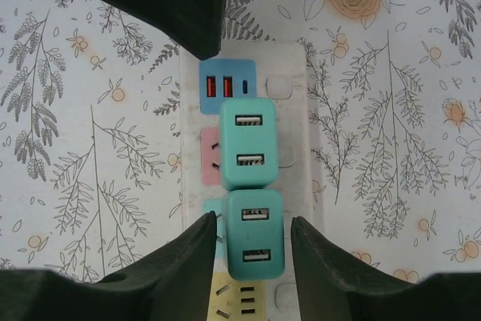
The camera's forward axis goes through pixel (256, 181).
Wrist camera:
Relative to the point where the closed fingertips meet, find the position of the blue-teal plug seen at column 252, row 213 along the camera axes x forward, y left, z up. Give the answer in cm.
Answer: (-1.0, 0.0, 0.5)
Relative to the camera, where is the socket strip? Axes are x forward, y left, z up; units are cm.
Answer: (19.3, -1.5, 7.4)
